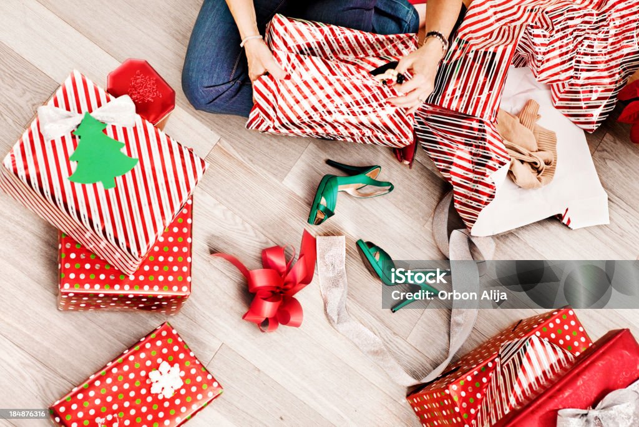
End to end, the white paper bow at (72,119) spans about 18 centimeters.
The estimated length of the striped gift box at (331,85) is 36 centimeters.
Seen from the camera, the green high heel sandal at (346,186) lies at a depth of 161 centimeters.
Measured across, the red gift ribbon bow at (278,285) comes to 25 centimeters.
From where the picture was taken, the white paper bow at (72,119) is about 118 centimeters away.
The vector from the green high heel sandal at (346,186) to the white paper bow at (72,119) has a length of 69 centimeters.
